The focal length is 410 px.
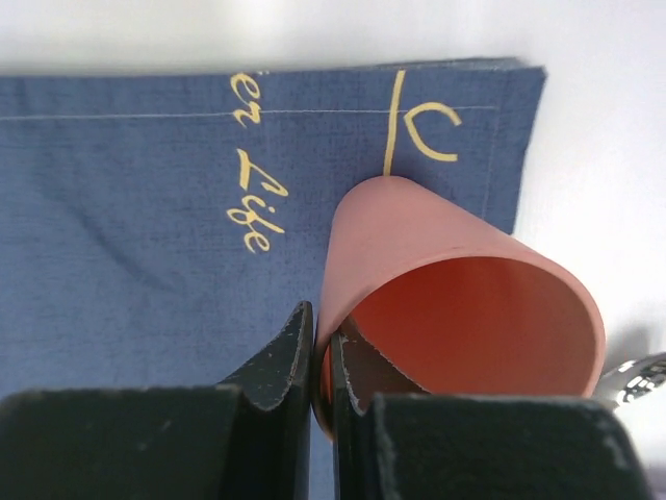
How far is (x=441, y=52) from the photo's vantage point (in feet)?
0.685

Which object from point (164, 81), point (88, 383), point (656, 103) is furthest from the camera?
point (88, 383)

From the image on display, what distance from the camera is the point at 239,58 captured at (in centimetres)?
20.3

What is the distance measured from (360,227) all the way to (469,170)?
0.347 ft

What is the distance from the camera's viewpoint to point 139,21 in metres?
0.194

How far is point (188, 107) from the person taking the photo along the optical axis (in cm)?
20.8

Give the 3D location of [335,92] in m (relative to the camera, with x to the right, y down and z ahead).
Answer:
(0.001, -0.083, 0.210)

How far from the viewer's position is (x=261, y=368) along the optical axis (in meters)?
0.086

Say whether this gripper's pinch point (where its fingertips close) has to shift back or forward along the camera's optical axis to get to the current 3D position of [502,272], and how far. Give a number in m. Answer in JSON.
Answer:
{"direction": "forward", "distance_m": 0.020}

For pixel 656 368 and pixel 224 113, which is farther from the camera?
pixel 656 368

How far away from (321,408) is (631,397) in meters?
0.274

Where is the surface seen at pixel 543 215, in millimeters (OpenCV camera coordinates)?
(126, -23, 243)

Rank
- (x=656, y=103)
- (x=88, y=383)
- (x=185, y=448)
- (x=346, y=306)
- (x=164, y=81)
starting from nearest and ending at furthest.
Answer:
(x=185, y=448) < (x=346, y=306) < (x=164, y=81) < (x=656, y=103) < (x=88, y=383)

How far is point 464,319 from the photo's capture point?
0.601ft

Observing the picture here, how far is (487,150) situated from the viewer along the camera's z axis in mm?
227

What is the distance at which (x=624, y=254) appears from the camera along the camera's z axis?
0.840 feet

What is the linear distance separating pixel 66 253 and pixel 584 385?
0.255 metres

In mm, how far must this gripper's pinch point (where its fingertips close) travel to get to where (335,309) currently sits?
38

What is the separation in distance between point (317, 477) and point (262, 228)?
0.190 m

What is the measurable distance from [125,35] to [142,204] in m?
0.083

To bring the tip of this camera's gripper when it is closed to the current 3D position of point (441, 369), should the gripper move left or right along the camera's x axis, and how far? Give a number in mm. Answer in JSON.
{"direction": "right", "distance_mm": 49}

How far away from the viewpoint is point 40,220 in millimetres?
222

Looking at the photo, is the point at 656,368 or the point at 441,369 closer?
the point at 441,369

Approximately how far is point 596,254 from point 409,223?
187 mm

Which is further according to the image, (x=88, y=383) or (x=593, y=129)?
(x=88, y=383)

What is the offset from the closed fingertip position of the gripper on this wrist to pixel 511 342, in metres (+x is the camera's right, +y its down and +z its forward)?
(0.073, 0.014, 0.008)

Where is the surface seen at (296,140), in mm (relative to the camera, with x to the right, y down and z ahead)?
(-20, -60, 217)
